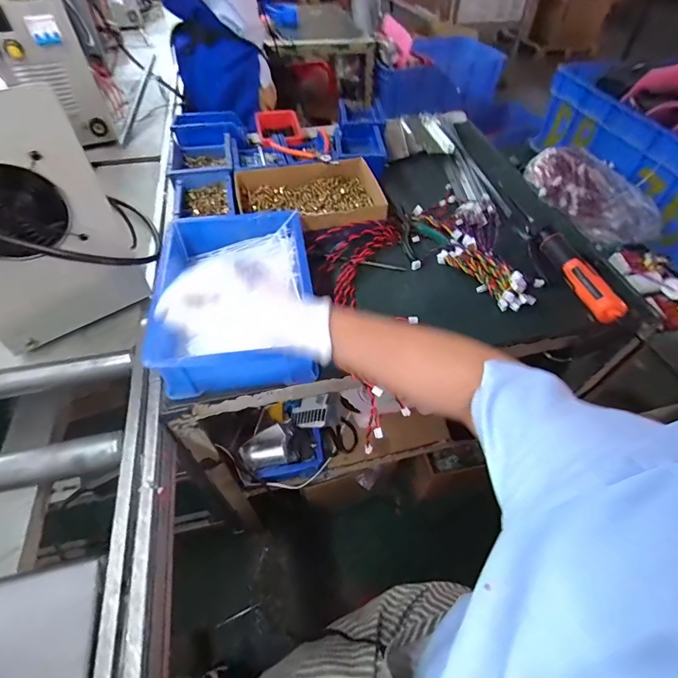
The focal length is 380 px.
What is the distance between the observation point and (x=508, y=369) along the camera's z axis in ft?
1.110

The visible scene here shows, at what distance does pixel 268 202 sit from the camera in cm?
75.1

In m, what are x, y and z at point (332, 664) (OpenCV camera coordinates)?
(-0.007, 0.386, 0.452)

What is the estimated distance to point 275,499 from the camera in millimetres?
1061

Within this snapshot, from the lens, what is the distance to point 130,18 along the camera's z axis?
1.735 m

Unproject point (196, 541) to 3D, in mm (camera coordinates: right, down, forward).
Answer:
(-475, 677, 1271)

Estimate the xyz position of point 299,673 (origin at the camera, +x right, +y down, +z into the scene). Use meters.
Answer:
(-0.048, 0.399, 0.454)

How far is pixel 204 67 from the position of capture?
1044 mm

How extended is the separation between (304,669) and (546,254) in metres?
0.726

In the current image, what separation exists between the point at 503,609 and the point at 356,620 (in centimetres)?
37.0

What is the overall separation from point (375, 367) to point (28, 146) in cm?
44.2

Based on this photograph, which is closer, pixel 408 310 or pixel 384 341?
pixel 384 341

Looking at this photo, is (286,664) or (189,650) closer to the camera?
(286,664)

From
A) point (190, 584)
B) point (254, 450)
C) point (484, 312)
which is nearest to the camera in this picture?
point (484, 312)

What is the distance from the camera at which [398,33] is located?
66.24 inches

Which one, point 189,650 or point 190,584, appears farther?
point 190,584

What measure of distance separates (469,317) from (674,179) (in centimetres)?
53.2

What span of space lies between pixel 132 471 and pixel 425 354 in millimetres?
370

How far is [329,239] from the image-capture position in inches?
27.72

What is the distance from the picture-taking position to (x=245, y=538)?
1.129 meters

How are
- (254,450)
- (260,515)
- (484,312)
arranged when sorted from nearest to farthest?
(484,312) → (254,450) → (260,515)

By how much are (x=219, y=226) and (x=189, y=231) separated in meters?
0.048

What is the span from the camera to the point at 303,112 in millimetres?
2011
